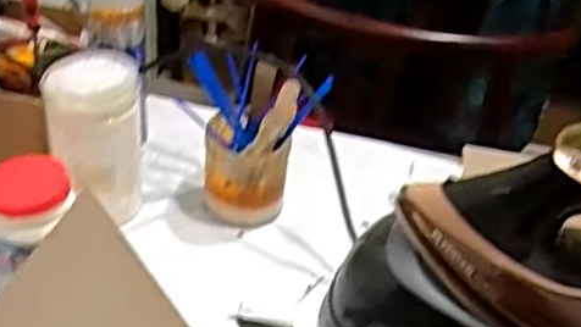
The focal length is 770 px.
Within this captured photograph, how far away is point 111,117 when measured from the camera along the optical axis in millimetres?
667

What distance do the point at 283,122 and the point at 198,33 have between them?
4.254 ft

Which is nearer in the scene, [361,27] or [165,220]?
[165,220]

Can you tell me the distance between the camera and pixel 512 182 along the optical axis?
0.56 meters

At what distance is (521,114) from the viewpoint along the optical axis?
1330 mm

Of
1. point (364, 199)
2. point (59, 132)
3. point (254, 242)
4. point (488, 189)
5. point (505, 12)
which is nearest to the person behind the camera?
point (488, 189)

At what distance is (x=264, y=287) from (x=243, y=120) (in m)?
0.17

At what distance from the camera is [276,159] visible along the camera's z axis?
0.73 m

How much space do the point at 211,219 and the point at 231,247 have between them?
4.3 centimetres

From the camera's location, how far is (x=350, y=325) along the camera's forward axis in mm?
637

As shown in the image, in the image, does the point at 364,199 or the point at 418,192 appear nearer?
the point at 418,192

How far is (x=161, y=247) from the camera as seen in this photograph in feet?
2.33

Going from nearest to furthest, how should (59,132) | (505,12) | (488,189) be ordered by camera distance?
(488,189)
(59,132)
(505,12)

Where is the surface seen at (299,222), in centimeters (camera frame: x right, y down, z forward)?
(0.9, 5.9, 77.0)

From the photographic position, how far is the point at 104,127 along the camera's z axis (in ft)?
2.20

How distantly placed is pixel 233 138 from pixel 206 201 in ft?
0.22

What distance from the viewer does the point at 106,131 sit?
67.3 centimetres

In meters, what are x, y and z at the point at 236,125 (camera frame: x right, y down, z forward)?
(-0.053, -0.037, 0.754)

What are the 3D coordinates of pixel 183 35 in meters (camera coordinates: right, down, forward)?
(-0.278, -0.332, 2.008)

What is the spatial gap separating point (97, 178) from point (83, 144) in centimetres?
3.7

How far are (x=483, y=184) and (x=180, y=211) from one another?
0.32 metres

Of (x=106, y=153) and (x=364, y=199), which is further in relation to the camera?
(x=364, y=199)

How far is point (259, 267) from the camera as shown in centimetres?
71.8
